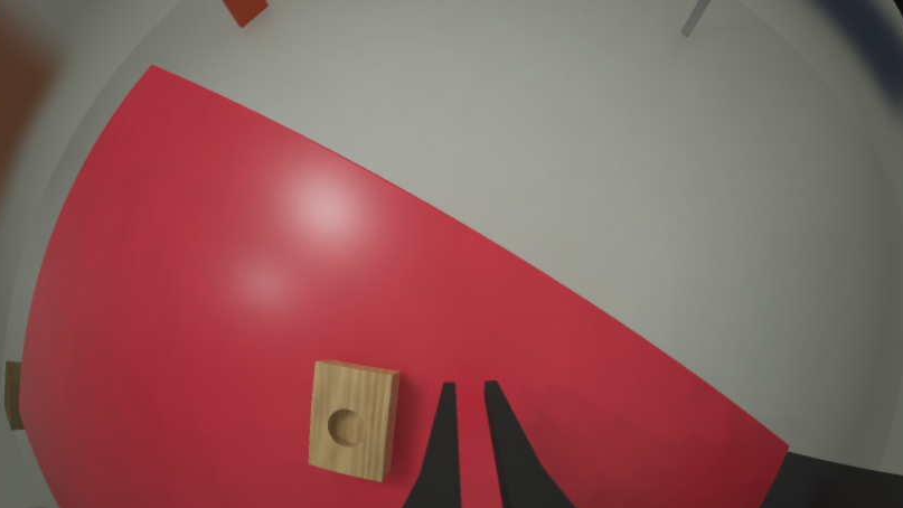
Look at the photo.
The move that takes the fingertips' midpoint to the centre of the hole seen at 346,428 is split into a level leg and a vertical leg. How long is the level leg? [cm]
roughly 8.2 centimeters
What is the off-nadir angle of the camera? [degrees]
roughly 15°
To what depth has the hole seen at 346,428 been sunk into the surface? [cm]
roughly 1.0 centimeters
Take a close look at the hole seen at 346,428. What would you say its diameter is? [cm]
roughly 2.6 centimeters
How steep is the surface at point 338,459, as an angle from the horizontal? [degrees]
roughly 0°
